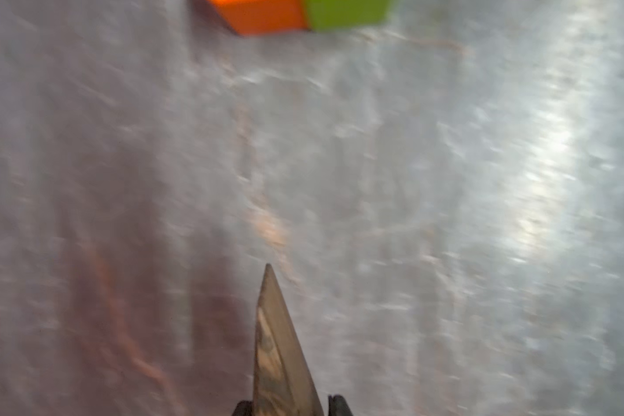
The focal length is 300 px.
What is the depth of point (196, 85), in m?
0.132
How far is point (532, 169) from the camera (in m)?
0.118
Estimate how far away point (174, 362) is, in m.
0.173
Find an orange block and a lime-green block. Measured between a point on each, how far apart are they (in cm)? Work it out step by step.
Orange block: pixel (259, 8), depth ≈ 10.1 cm
Lime-green block: pixel (338, 4), depth ≈ 9.8 cm
Difference in the image plane ≈ 2.7 cm
Depth difference = 10.1 − 9.8 = 0.3 cm
Total distance = √(difference in the image plane² + depth difference²) = √(2.7² + 0.3²) = 2.7 cm
